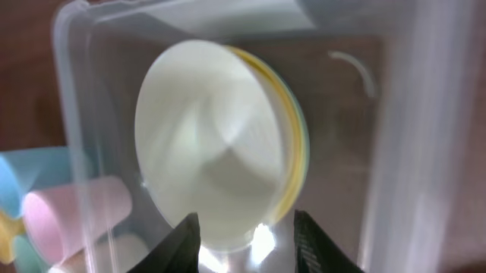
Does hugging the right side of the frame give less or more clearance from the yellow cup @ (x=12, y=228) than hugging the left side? more
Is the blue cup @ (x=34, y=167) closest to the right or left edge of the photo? left
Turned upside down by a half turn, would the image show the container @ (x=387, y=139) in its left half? yes
